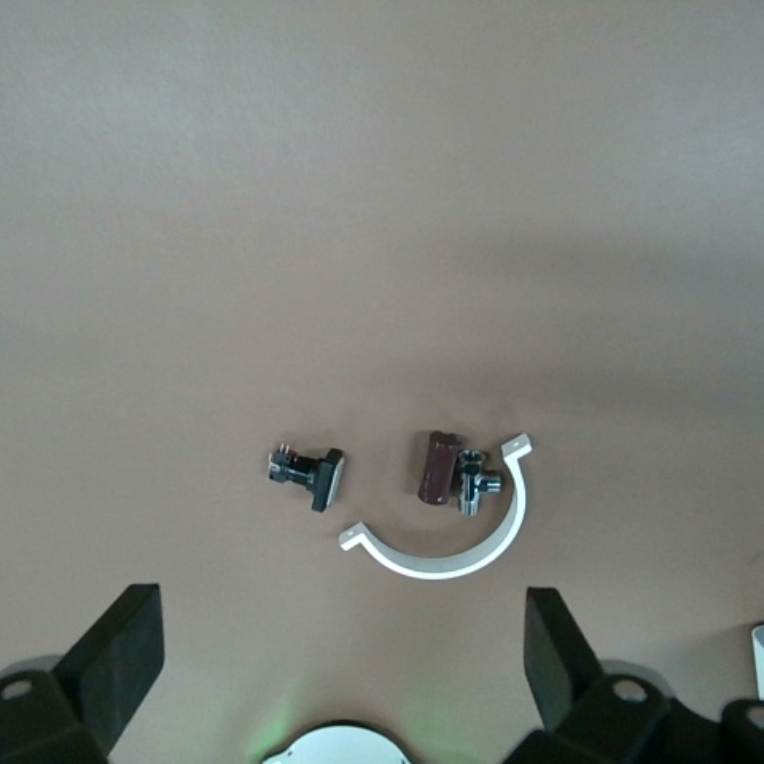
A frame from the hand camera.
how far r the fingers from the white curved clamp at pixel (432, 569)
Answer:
That's about 44.1 centimetres.
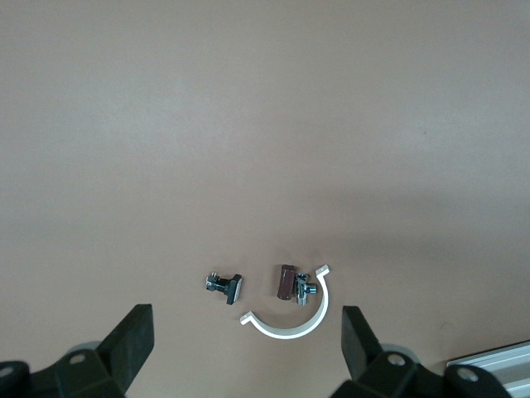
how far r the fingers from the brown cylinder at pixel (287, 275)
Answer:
That's about 44.5 centimetres.
